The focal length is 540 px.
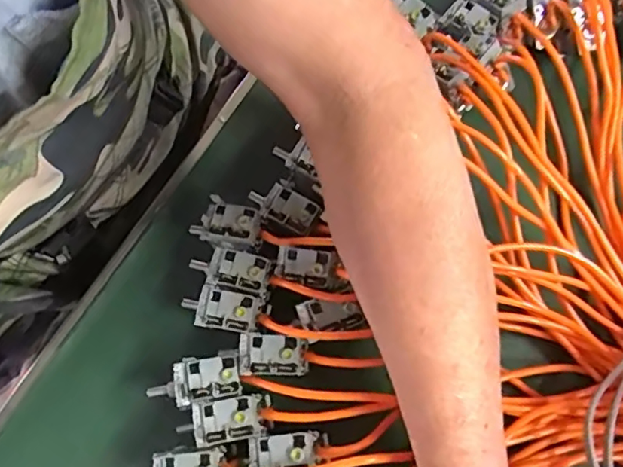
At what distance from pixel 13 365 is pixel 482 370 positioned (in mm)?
364

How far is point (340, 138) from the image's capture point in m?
0.252

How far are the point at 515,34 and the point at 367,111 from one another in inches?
9.09

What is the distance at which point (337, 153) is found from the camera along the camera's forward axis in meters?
0.258

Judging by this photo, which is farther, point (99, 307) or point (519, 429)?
point (99, 307)

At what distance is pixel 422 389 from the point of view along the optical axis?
0.853 feet

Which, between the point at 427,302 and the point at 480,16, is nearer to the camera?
the point at 427,302

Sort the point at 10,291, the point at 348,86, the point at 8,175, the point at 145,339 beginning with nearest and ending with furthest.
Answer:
the point at 348,86 < the point at 8,175 < the point at 145,339 < the point at 10,291

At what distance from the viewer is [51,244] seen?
0.401 m

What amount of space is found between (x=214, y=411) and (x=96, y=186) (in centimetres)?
19.3

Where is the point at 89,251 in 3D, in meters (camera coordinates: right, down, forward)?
(-0.186, 0.015, 0.454)

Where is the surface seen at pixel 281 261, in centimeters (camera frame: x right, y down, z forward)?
(-2.0, 1.8, 35.3)

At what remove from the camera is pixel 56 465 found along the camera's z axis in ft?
1.164

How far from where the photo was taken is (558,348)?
35.9 cm

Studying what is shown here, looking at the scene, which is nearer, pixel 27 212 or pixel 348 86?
pixel 348 86

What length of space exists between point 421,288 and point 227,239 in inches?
5.82

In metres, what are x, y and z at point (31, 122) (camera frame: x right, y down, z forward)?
(-0.111, -0.044, 0.215)

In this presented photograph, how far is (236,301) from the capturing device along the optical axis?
336 millimetres

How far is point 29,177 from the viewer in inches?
10.91

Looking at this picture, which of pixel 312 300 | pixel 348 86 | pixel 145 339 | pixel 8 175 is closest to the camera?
pixel 348 86

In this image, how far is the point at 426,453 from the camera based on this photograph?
0.271m

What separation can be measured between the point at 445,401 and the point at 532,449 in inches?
4.92

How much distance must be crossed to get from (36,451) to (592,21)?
1.616 ft
